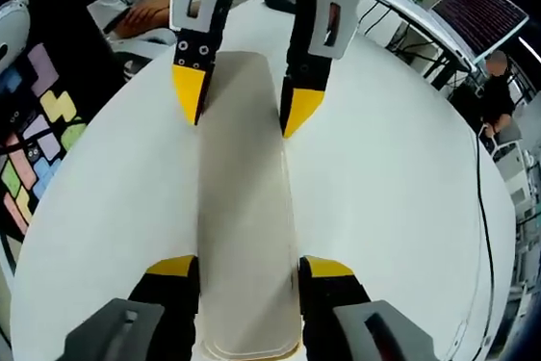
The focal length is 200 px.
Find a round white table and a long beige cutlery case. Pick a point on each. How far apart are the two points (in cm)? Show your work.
Round white table: pixel (398, 196), depth ≈ 16.4 cm
Long beige cutlery case: pixel (244, 206), depth ≈ 12.2 cm
Gap in the image plane ≈ 15.3 cm
Depth gap = 16.4 - 12.2 = 4.2 cm
Distance = sqrt(gap in the image plane^2 + depth gap^2) = sqrt(15.3^2 + 4.2^2) = 15.9 cm
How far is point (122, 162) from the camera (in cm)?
14.6
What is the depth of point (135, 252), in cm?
12.1
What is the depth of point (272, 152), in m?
0.141
